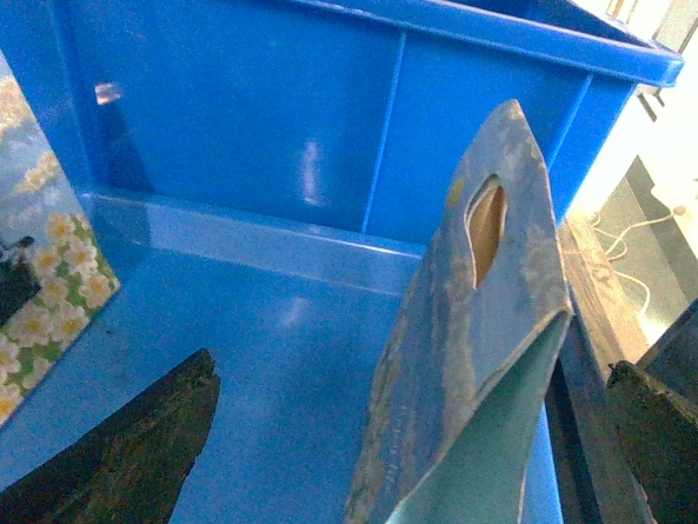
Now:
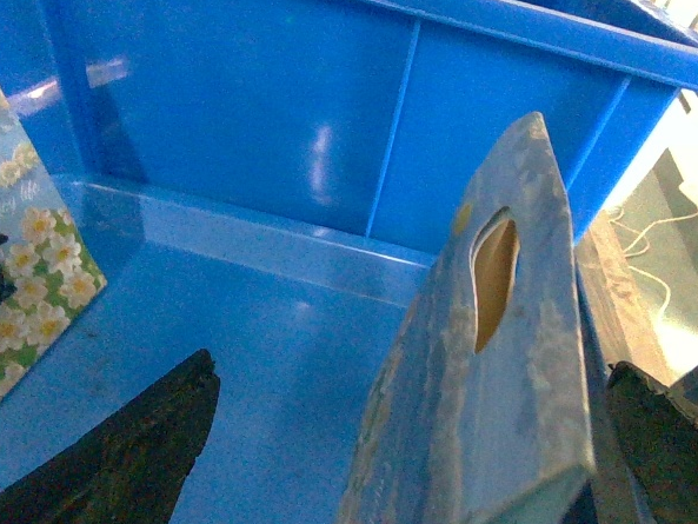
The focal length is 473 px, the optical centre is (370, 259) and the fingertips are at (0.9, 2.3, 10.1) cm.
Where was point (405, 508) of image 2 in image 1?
[424, 422]
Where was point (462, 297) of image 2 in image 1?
[460, 253]
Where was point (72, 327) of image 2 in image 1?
[91, 326]
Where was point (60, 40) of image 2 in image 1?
[73, 62]
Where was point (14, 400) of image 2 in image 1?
[43, 392]
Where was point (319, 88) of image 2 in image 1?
[312, 97]
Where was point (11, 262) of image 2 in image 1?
[36, 262]
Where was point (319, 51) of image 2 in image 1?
[312, 63]
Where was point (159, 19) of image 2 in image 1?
[161, 37]
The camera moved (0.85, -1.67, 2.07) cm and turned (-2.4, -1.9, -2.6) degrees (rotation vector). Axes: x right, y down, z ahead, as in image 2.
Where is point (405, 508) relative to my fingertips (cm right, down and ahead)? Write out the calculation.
Same point in image 1: (424, 422)
Lens distortion: small
Without the rotation = (424, 422) rotated by (2.4, 1.9, 2.6) degrees = (432, 403)
Shift in y = 403 − 508 = -105 px
Pixels from centre = 403 − 259 = 144 px
Depth = (focal length × move down − pixels from centre × move ahead) / shift = (473 × (-1.67) − 144 × 2.07) / (-105) = (-789.91 − 298.08) / (-105) = -1087.99 / (-105) = 10.4 cm
Right of the camera = (x − centre x) × depth / focal length = (405 − 370) × 10.4 / 473 = 0.8 cm
Down from the camera = (y − centre y) × depth / focal length = (508 − 259) × 10.4 / 473 = 5.5 cm
Offset = (right, down, depth) − fingertips = (0.8, 5.5, 10.4) − (0.9, 2.3, 10.1) = (-0.1, 3.2, 0.3) cm
Would the fingertips close on that exact spot? no
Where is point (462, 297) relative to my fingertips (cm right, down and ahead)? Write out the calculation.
Same point in image 1: (460, 253)
Lens distortion: small
Without the rotation = (460, 253) rotated by (2.4, 1.9, 2.6) degrees = (477, 238)
Shift in y = 238 − 297 = -59 px
Pixels from centre = 238 − 259 = -21 px
Depth = (focal length × move down − pixels from centre × move ahead) / shift = (473 × (-1.67) − (-21) × 2.07) / (-59) = (-789.91 − (-43.47)) / (-59) = -746.44 / (-59) = 12.7 cm
Right of the camera = (x − centre x) × depth / focal length = (462 − 370) × 12.7 / 473 = 2.5 cm
Down from the camera = (y − centre y) × depth / focal length = (297 − 259) × 12.7 / 473 = 1.0 cm
Offset = (right, down, depth) − fingertips = (2.5, 1.0, 12.7) − (0.9, 2.3, 10.1) = (1.6, -1.3, 2.6) cm
Would the fingertips close on that exact spot? no
